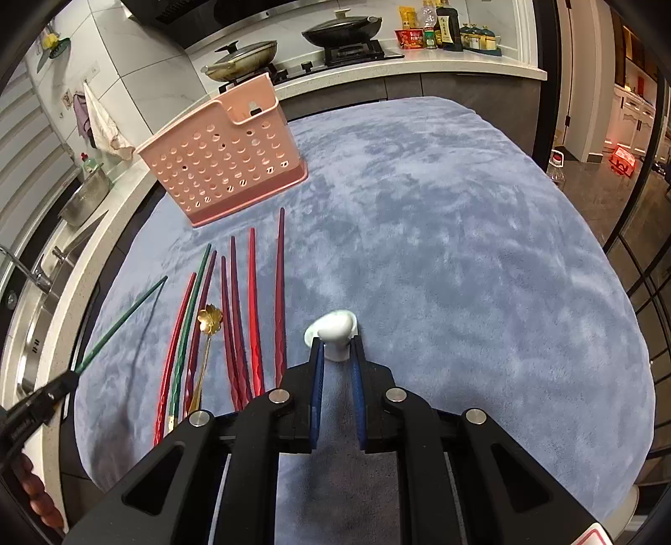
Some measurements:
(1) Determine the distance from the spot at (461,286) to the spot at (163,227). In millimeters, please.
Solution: Approximately 460 millimetres.
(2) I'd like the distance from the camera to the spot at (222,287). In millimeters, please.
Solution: 237 millimetres from the camera.
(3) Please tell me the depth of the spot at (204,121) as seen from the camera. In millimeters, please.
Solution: About 215 millimetres.
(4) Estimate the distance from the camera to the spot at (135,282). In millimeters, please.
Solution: About 303 millimetres.
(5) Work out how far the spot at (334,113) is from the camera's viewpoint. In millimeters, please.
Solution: 473 millimetres.
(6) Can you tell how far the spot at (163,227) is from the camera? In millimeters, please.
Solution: Roughly 380 millimetres from the viewpoint.
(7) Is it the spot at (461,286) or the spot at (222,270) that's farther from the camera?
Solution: The spot at (222,270) is further away.
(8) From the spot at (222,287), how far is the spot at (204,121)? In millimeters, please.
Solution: My estimate is 183 millimetres.
